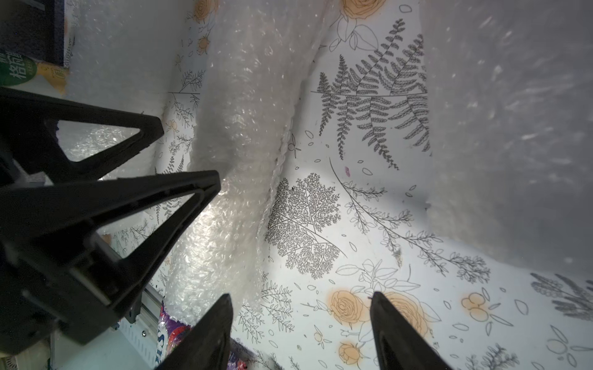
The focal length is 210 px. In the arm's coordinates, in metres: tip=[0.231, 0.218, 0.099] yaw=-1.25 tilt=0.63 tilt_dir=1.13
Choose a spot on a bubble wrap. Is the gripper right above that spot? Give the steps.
Bubble wrap: pixel (266, 39)
Where the gripper would land: (351, 247)
Gap right in the image ≈ -0.047 m
Gap up in the image ≈ 0.144 m
Image right, in the arm's axes = (cos(yaw), sin(yaw)) = (cos(-1.25), sin(-1.25)) = (0.315, -0.949)
Image up, in the arm's axes = (-sin(yaw), cos(yaw)) = (0.949, 0.315)
Move = gap right × image right + gap up × image up = -0.047 × (0.315, -0.949) + 0.144 × (0.949, 0.315) = (0.122, 0.090) m
Target = tip + move = (0.231, 0.218) + (0.122, 0.090) = (0.353, 0.308) m
Distance to move = √(0.122² + 0.090²) = 0.152 m
Lined up (within 0.02 m)? 0.152 ≥ 0.02, so no
